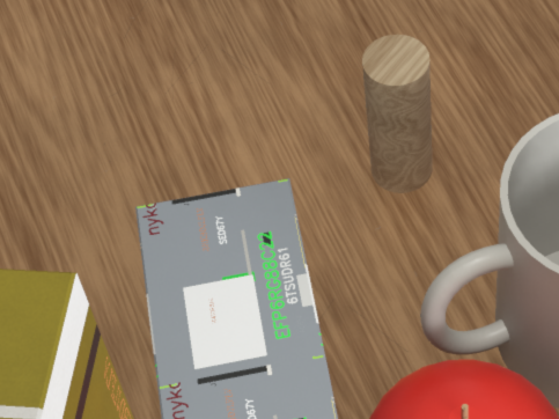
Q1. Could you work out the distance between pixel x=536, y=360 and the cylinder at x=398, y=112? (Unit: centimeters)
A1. 12.5cm

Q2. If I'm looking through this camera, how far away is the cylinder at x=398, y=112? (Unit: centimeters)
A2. 64.4cm

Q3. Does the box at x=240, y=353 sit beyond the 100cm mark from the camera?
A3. no

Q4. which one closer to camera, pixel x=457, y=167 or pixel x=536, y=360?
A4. pixel x=536, y=360

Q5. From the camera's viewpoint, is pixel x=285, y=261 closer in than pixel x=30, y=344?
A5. no

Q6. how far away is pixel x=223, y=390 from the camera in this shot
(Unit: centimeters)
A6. 55.6cm

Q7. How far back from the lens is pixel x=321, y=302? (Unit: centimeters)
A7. 66.2cm

